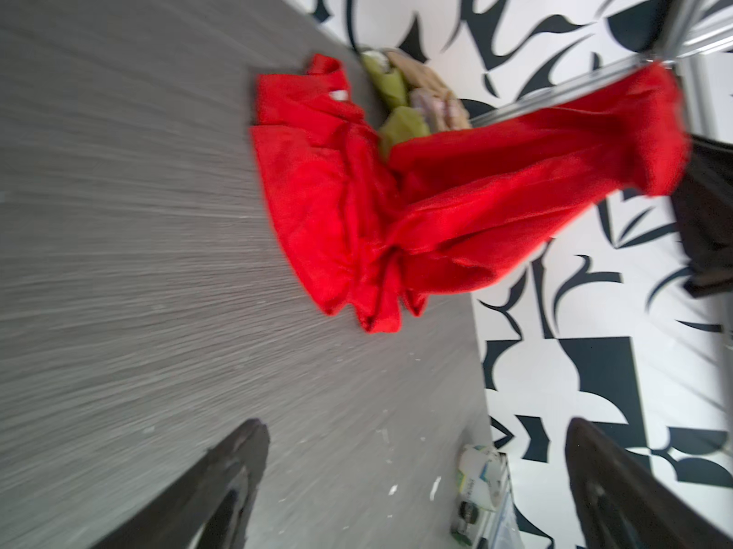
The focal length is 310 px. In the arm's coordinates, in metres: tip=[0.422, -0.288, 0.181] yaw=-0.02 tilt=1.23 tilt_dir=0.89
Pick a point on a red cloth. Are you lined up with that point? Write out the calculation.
Red cloth: at (407, 229)
Spot straight below the gripper: (148, 420)
Gap right in the picture ≈ 0.129 m
Gap up in the picture ≈ 0.144 m
Picture right, in the arm's axes = (cos(yaw), sin(yaw)) = (cos(-0.02), sin(-0.02)) = (1.000, -0.020)
Picture up, in the arm's axes = (-sin(yaw), cos(yaw)) = (0.020, 1.000)
Move = gap right × picture right + gap up × picture up = 0.129 × (1.000, -0.020) + 0.144 × (0.020, 1.000) = (0.132, 0.141) m
New position = tip + move = (0.422, -0.288) + (0.132, 0.141) = (0.554, -0.147) m
Distance to move = √(0.132² + 0.141²) = 0.193 m
Lined up (within 0.02 m)? 0.193 ≥ 0.02, so no
